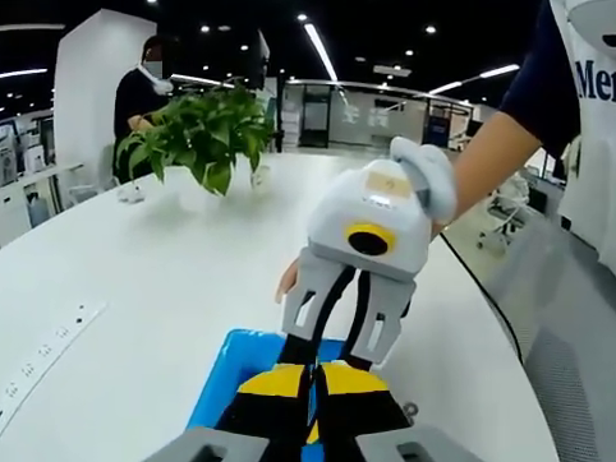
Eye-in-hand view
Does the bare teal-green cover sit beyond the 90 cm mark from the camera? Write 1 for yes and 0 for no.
not visible

